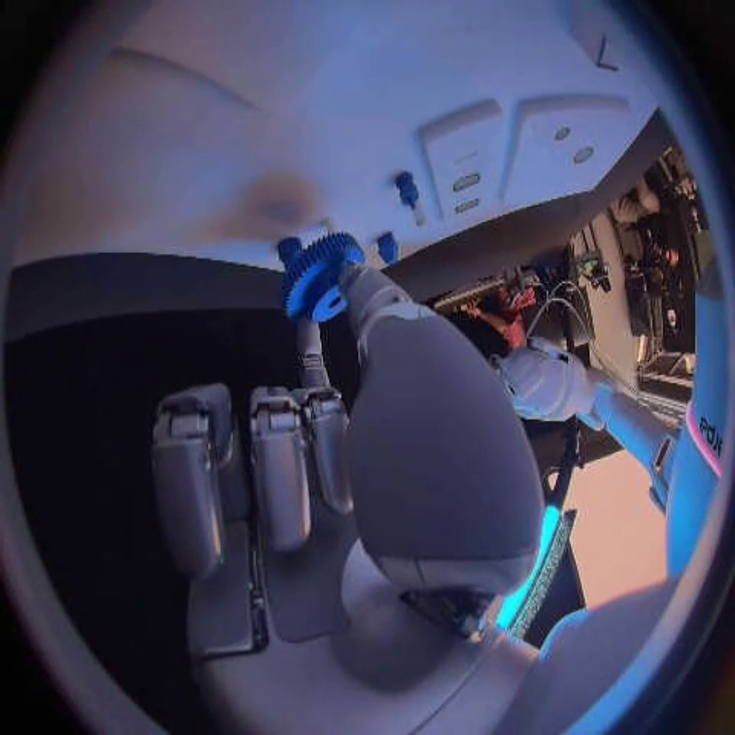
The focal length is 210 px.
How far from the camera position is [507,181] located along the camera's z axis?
128mm

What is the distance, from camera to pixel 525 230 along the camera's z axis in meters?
0.240

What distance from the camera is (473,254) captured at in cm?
31.7

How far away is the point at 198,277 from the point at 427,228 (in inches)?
9.56

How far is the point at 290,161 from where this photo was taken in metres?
0.088

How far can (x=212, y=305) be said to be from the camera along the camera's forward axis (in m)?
0.221

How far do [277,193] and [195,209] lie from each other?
5.3 cm

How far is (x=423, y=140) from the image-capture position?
8.9 cm

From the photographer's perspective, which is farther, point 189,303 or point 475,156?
point 189,303

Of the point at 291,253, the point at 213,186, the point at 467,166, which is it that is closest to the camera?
the point at 213,186

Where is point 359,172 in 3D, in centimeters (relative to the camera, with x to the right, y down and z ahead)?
(-0.2, -10.2, 11.2)

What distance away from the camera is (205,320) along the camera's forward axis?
0.753 feet

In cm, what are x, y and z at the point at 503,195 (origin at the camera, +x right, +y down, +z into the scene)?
(13.9, -13.6, 14.8)

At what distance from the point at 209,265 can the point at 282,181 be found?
0.327 feet

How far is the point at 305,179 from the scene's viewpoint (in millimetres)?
105

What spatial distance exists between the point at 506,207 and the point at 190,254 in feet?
1.018

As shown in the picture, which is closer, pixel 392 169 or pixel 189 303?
pixel 392 169

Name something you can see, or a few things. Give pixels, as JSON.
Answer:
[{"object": "gear", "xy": [317, 271]}]
